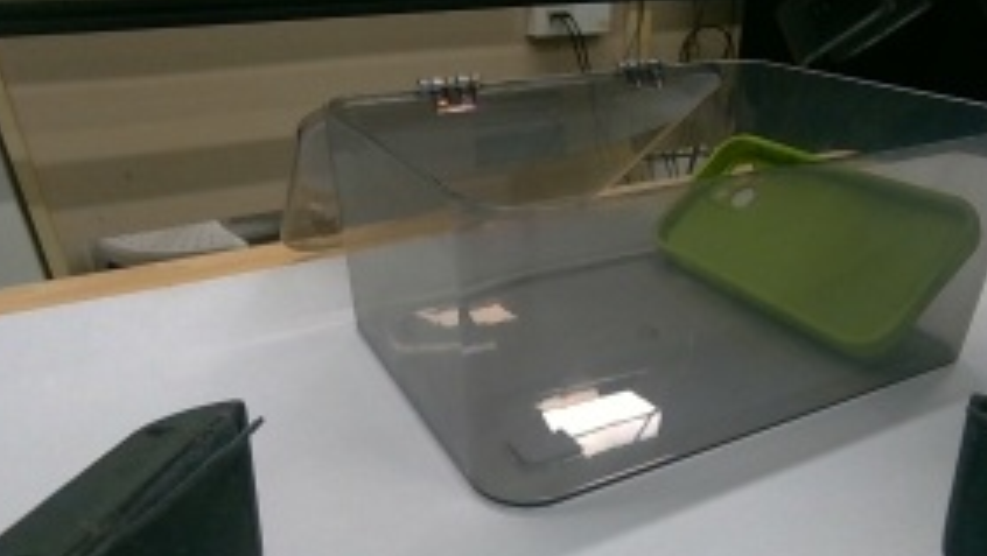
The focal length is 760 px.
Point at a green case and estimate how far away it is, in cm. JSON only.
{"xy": [834, 243], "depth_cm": 24.5}
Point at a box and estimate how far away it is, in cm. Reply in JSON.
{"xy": [673, 250], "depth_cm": 21.5}
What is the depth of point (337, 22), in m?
1.295
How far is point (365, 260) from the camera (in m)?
0.299
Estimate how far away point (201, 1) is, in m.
0.930
